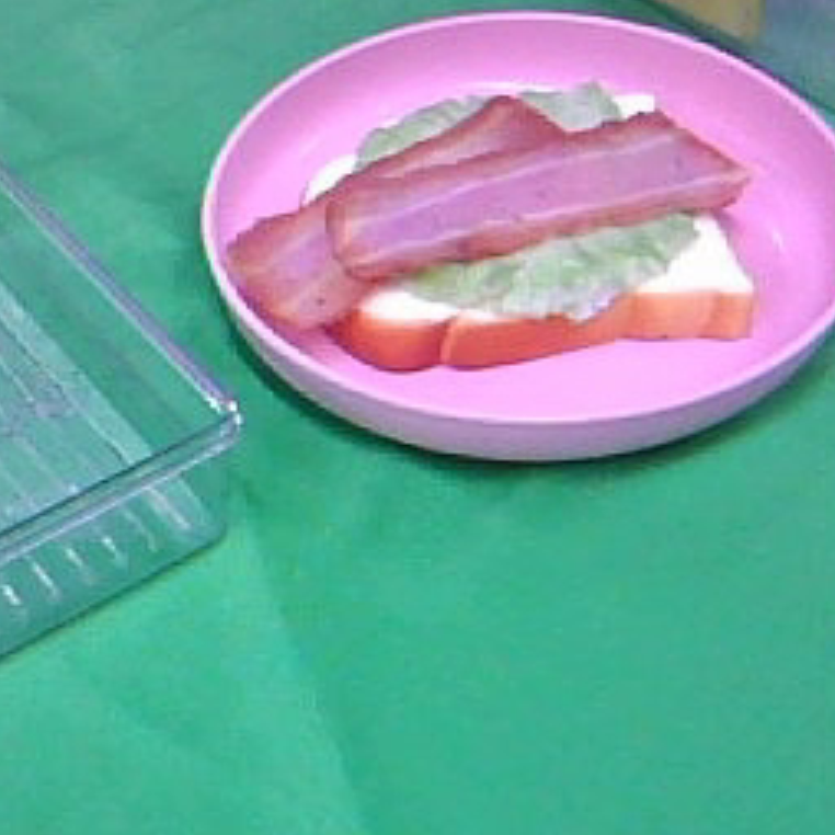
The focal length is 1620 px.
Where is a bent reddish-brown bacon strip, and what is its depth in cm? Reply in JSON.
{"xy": [629, 169], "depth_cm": 52.6}
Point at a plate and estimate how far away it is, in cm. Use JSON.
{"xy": [609, 399], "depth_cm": 49.9}
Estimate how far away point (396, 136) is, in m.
0.56
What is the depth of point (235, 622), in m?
0.46
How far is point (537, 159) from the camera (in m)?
0.53
